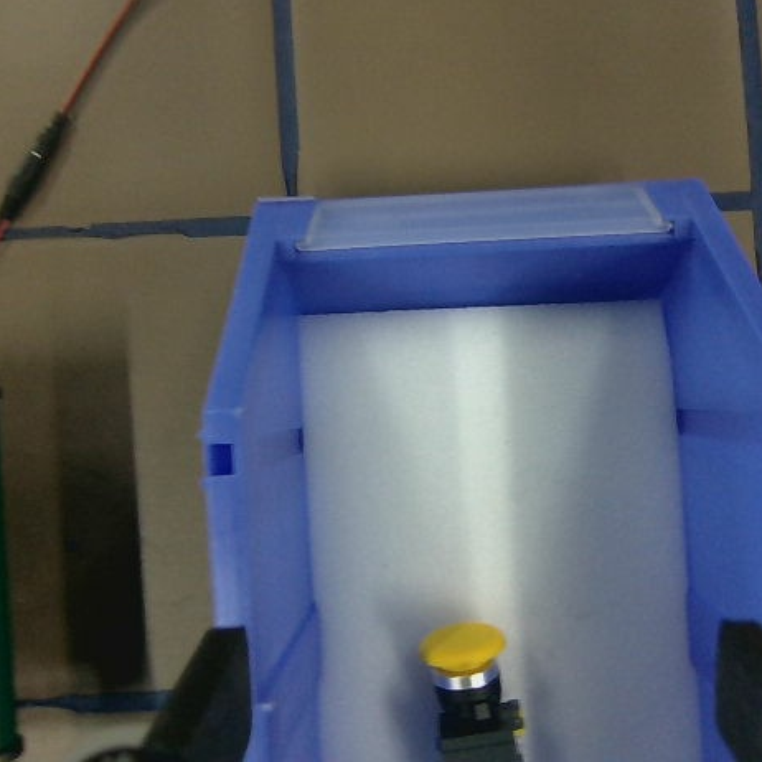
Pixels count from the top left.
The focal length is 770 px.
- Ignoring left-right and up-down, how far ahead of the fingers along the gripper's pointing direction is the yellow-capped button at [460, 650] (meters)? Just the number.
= 0.171
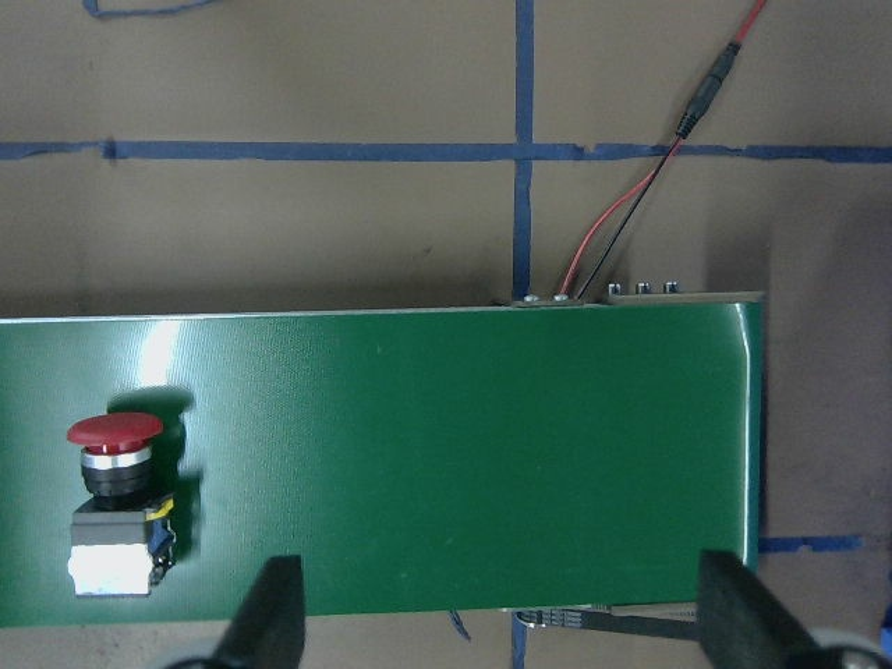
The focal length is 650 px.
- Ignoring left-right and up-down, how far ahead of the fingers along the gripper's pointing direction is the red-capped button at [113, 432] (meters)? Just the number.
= 0.130
